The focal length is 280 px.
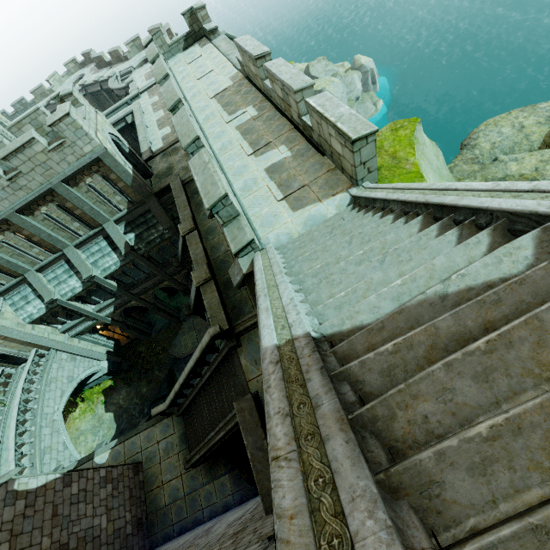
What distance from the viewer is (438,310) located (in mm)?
2357

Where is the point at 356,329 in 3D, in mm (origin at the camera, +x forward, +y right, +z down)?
(2762, 816, 548)

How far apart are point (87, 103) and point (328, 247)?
18515 mm

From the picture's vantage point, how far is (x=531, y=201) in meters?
2.59

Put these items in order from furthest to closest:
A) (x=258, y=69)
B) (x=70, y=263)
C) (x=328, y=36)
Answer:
1. (x=328, y=36)
2. (x=70, y=263)
3. (x=258, y=69)

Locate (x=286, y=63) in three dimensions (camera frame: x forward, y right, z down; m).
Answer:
(8.40, 0.35, -6.47)

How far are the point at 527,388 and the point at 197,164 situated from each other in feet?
25.3

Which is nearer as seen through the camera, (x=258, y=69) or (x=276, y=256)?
(x=276, y=256)

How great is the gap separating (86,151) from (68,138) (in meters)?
0.88

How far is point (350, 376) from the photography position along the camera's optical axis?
2.16m

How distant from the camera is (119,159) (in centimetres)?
1552

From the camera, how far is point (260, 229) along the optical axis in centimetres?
726

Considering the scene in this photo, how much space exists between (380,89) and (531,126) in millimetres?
39732

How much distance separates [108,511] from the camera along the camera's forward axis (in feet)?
38.7

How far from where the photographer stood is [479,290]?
2312 millimetres

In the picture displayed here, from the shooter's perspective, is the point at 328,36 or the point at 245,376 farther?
the point at 328,36

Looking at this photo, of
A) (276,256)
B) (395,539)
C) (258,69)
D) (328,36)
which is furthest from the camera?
(328,36)

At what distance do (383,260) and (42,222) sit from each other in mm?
20281

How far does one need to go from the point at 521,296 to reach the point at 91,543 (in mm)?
16089

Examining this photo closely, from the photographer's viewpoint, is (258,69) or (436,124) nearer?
(258,69)

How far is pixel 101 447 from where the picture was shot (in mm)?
15844

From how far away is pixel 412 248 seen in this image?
3445 millimetres

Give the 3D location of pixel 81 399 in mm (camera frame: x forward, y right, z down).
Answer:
(24656, -17375, 11134)
